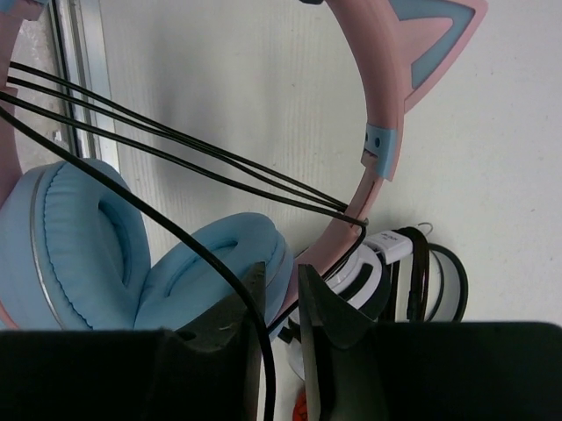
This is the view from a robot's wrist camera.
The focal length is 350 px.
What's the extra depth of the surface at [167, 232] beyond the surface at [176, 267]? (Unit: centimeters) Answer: 17.0
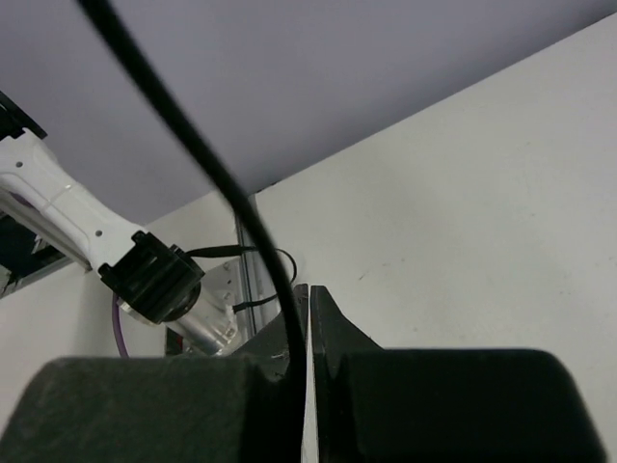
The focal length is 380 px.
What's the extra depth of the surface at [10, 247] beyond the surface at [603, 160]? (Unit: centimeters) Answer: 54.3
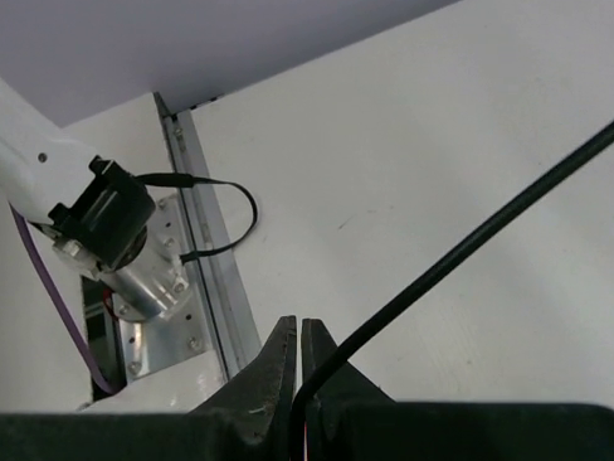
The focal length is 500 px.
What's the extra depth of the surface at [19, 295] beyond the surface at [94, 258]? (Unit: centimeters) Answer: 15.0
